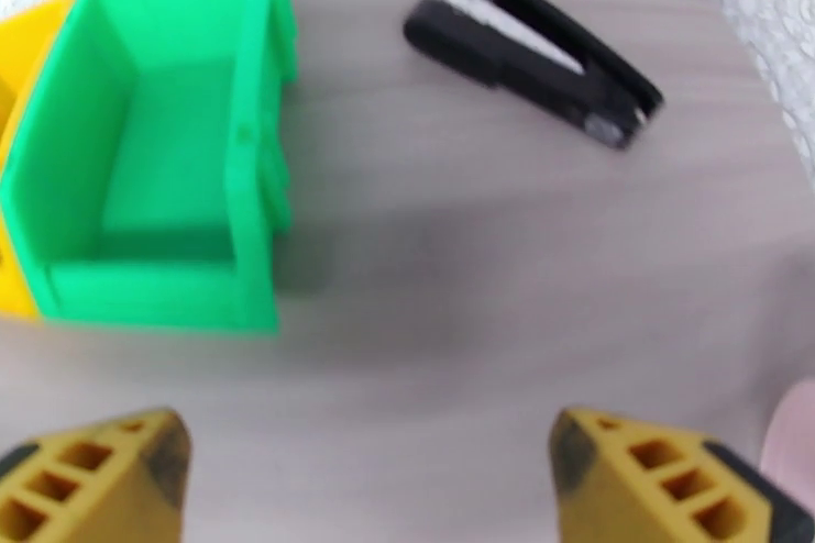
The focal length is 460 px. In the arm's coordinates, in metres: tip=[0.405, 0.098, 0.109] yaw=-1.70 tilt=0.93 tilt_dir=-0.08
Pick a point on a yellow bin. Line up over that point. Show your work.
Yellow bin: pixel (13, 43)
Spot straight below the gripper: (396, 430)
Error right in the image ≈ -0.246 m
Error up in the image ≈ 0.200 m
Image right, in the arm's axes = (cos(yaw), sin(yaw)) = (cos(-1.70), sin(-1.70)) = (-0.129, -0.992)
Image up, in the arm's axes = (-sin(yaw), cos(yaw)) = (0.992, -0.129)
Move = error right × image right + error up × image up = -0.246 × (-0.129, -0.992) + 0.200 × (0.992, -0.129) = (0.230, 0.218) m
New position = tip + move = (0.405, 0.098) + (0.230, 0.218) = (0.635, 0.316) m
Length of the move = √(0.230² + 0.218²) = 0.317 m
Already lined up (within 0.02 m)? 0.317 ≥ 0.02, so no
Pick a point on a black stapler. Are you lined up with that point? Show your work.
Black stapler: pixel (489, 29)
Spot straight below the gripper: (396, 430)
Error right in the image ≈ 0.056 m
Error up in the image ≈ 0.197 m
Image right, in the arm's axes = (cos(yaw), sin(yaw)) = (cos(-1.70), sin(-1.70)) = (-0.129, -0.992)
Image up, in the arm's axes = (-sin(yaw), cos(yaw)) = (0.992, -0.129)
Move = error right × image right + error up × image up = 0.056 × (-0.129, -0.992) + 0.197 × (0.992, -0.129) = (0.188, -0.081) m
New position = tip + move = (0.405, 0.098) + (0.188, -0.081) = (0.593, 0.017) m
Length of the move = √(0.188² + (-0.081)²) = 0.205 m
Lined up (within 0.02 m)? 0.205 ≥ 0.02, so no
